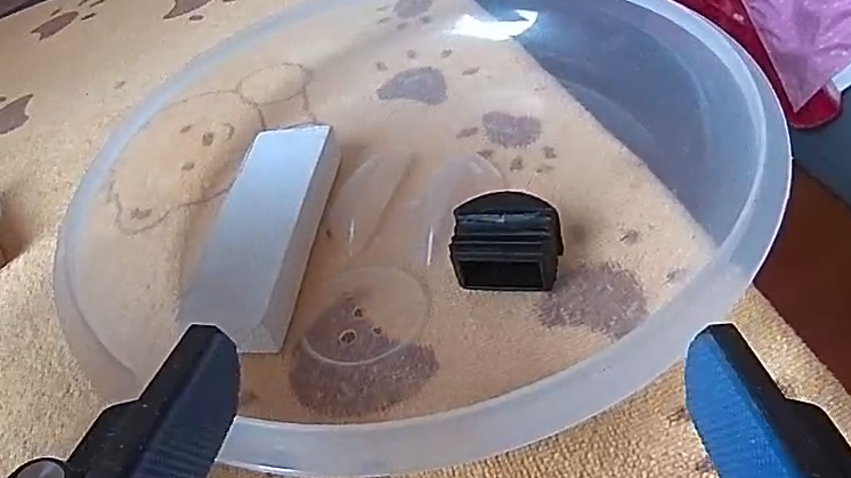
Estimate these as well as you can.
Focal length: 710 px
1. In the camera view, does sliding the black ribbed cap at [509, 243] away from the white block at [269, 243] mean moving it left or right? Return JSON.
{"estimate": "right"}
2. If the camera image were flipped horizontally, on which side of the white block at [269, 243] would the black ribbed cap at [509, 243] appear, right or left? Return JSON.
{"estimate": "left"}
